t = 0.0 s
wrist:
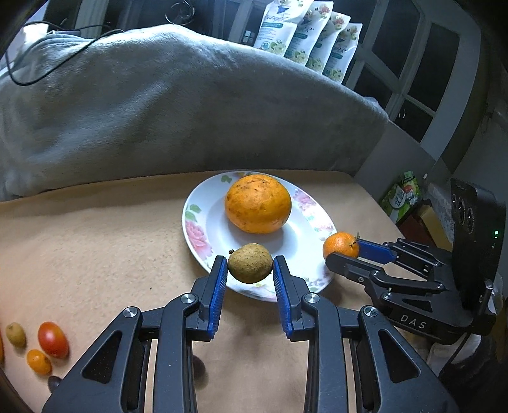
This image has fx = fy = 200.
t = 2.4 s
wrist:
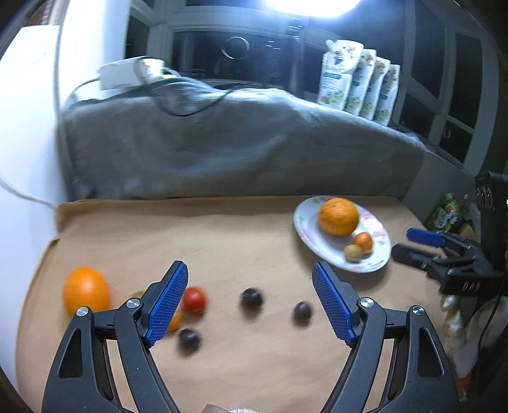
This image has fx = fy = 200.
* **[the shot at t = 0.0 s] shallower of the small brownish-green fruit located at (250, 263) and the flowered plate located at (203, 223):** The small brownish-green fruit
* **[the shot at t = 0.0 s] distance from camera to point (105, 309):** 0.118 m
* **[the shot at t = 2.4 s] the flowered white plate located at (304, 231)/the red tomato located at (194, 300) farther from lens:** The flowered white plate
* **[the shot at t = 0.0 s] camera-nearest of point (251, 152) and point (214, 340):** Point (214, 340)
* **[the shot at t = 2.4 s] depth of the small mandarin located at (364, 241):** 0.269 m
